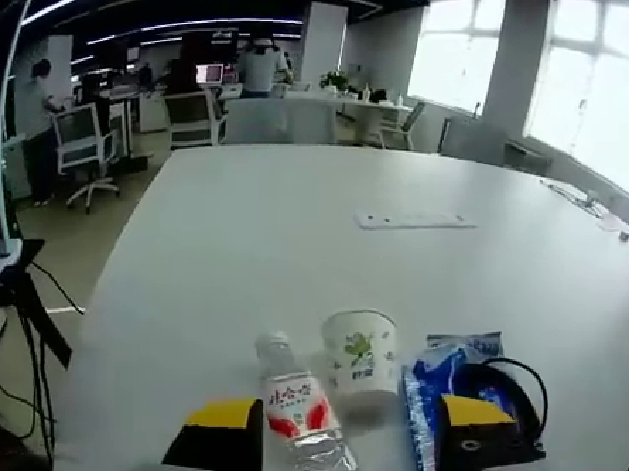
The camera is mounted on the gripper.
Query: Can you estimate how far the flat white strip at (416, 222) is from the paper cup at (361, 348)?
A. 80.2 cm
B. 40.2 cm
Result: B. 40.2 cm
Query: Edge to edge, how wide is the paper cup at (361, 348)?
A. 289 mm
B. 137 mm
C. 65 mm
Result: C. 65 mm
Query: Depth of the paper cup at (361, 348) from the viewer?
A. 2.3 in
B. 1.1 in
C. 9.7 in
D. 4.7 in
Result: C. 9.7 in
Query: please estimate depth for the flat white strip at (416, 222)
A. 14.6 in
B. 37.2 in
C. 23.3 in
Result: C. 23.3 in
